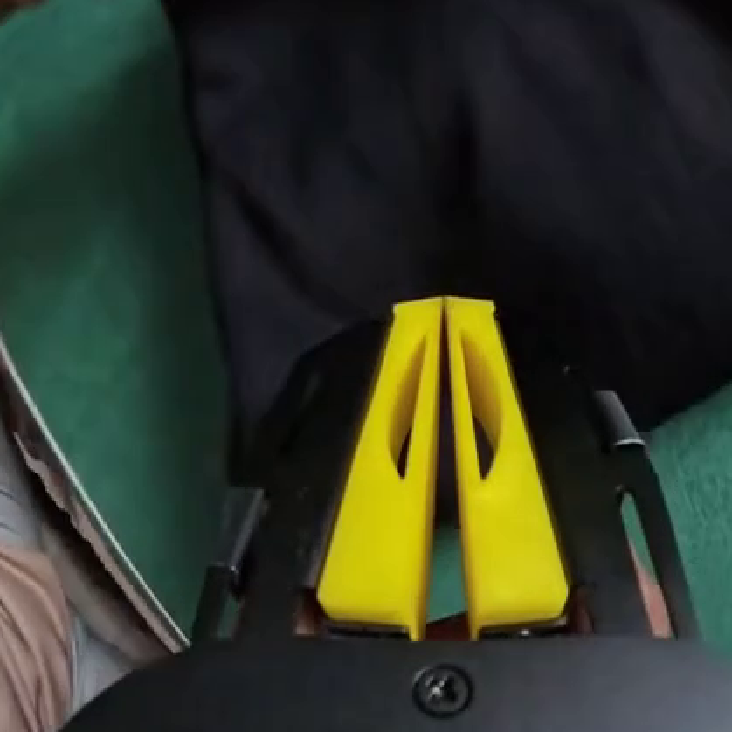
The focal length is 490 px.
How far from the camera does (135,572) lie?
336 mm

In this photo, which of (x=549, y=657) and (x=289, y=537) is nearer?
(x=549, y=657)

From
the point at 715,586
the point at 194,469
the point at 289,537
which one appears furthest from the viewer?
the point at 194,469

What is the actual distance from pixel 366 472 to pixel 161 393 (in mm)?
291

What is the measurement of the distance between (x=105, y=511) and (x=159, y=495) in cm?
6.0

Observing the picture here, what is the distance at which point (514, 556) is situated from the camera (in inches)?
2.58

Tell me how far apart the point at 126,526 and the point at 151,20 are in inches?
16.91

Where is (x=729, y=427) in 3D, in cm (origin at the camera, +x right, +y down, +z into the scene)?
(17.2, 3.4, 19.3)

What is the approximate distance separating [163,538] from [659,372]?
1.075 feet

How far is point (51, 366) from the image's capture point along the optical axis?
38.0 cm

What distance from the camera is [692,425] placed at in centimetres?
19.9

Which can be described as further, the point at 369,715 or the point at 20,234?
the point at 20,234

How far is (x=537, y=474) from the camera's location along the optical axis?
75 millimetres

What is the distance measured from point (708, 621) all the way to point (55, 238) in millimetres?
542

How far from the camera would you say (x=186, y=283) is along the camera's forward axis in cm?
33.3

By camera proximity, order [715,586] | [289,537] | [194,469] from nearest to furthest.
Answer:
1. [289,537]
2. [715,586]
3. [194,469]

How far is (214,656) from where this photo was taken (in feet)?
0.18

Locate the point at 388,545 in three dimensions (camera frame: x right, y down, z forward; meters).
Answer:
(0.003, 0.026, 0.071)

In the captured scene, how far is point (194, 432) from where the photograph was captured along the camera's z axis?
0.32 metres

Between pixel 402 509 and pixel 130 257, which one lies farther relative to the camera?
pixel 130 257

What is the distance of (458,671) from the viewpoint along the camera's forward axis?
0.161ft

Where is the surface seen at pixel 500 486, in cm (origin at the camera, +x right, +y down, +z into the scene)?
(2.1, 1.9, 7.5)

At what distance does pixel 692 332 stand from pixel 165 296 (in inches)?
12.86
